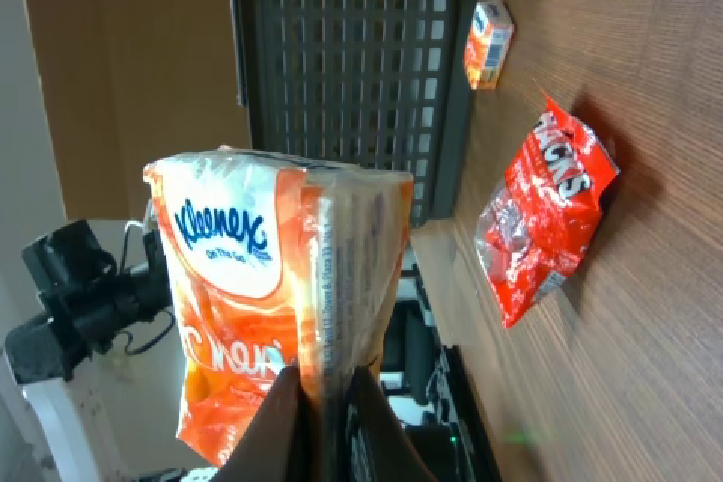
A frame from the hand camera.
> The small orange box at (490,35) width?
Approximately 4.1 cm.
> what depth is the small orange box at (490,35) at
Approximately 46.5 cm.
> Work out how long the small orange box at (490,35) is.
Approximately 8.5 cm.
